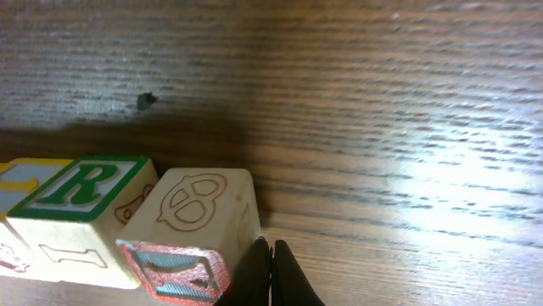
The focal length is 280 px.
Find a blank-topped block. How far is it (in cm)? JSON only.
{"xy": [189, 234], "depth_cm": 6.9}
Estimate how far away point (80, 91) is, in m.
0.082
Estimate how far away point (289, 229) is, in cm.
10.1
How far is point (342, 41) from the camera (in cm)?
6.2
